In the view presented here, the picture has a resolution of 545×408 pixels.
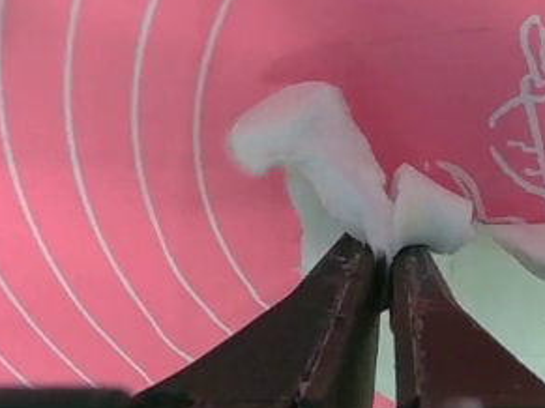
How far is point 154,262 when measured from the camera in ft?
0.594

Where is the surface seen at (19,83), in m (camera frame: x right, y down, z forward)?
(-0.045, -0.022, 0.157)

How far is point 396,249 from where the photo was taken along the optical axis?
0.134 m

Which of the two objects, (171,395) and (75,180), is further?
(75,180)

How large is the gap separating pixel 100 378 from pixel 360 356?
10.5 centimetres

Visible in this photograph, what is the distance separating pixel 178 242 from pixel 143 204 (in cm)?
1.2

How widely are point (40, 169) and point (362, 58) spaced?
67mm

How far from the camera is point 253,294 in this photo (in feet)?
0.609

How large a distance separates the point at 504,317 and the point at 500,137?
4.3cm

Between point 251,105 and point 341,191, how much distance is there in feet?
0.096

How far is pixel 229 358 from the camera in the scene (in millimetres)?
90

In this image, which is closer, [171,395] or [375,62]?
[171,395]

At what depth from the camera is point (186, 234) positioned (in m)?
0.177

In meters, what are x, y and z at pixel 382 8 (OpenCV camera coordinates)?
(0.020, -0.035, 0.144)

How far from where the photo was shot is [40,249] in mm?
180

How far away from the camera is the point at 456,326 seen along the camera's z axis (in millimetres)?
97

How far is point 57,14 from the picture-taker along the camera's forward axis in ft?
0.488

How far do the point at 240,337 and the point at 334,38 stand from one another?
70 mm

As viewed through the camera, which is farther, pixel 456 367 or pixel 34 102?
pixel 34 102

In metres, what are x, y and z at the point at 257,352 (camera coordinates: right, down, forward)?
(-0.001, 0.016, 0.091)

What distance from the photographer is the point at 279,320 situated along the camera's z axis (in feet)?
0.336
